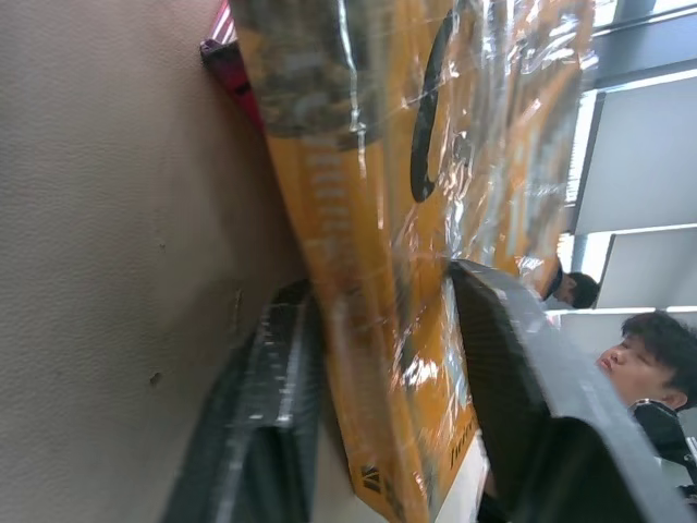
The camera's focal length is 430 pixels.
Would you say pixel column 265, row 448 lies more than 3 centimetres from where the camera is? Answer: yes
How far off is pixel column 11, row 325 from whoever took this picture? Answer: 6.2 centimetres
How far back is pixel column 460, row 446 relative to pixel column 489, row 102, as seen by the camera? Answer: 3.5 centimetres
Report the point-to-point distance between pixel column 265, row 448 and pixel column 151, row 411. Answer: 3.3 centimetres
